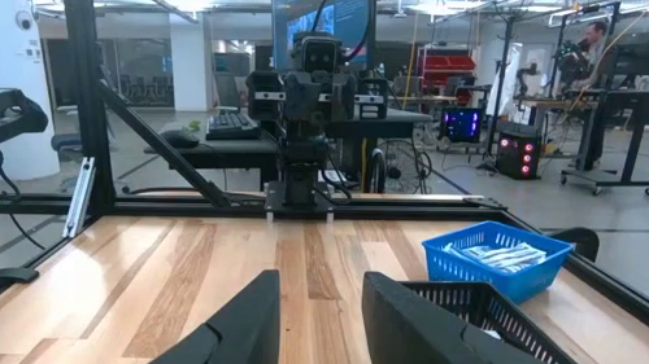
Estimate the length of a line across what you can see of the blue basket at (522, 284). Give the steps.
Real span ≈ 15.2 cm
Opposite edges: (425, 241), (556, 275)
Span in the image = √((556 − 425)² + (275 − 241)²) = 135 px
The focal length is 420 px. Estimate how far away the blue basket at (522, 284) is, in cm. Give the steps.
Depth = focal length × real span ÷ span in the image = 420 × 15.2 ÷ 135 = 47.3 cm
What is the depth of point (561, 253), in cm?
47.4
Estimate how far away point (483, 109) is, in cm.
402.7
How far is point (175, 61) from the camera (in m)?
4.00
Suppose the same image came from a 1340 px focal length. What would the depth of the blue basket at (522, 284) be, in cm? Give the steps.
Depth = focal length × real span ÷ span in the image = 1340 × 15.2 ÷ 135 = 150.9 cm
